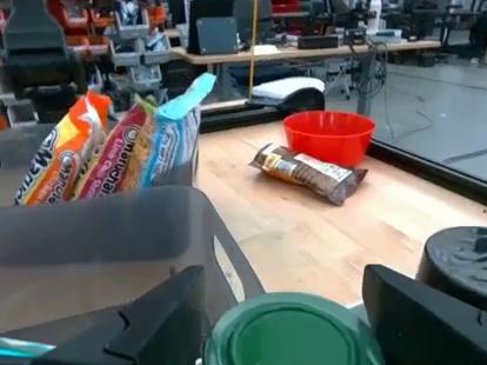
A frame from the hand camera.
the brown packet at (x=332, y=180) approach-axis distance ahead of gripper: 30.6cm.
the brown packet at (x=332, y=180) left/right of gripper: Right.
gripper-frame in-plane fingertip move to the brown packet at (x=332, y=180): Right 8.2cm / down 5.6cm.
